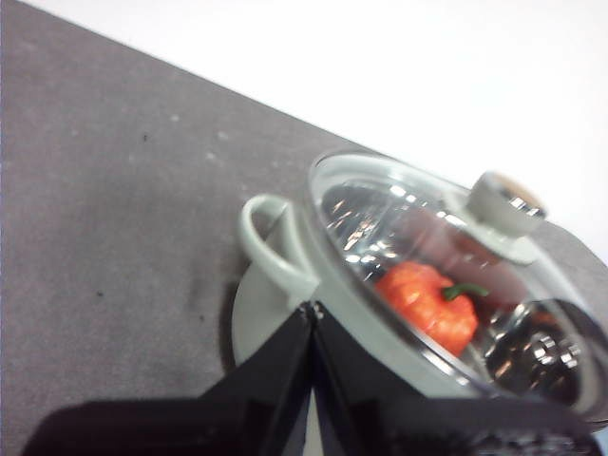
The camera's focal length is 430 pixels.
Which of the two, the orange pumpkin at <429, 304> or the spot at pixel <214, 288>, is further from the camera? spot at pixel <214, 288>
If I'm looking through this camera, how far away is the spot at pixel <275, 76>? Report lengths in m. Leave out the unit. 0.759
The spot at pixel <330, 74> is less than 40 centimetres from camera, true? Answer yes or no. no
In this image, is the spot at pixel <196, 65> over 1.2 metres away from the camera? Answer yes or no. no
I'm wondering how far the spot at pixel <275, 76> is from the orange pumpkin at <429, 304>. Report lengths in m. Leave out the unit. 0.577
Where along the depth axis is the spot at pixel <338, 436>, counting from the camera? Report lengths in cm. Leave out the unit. 8.5
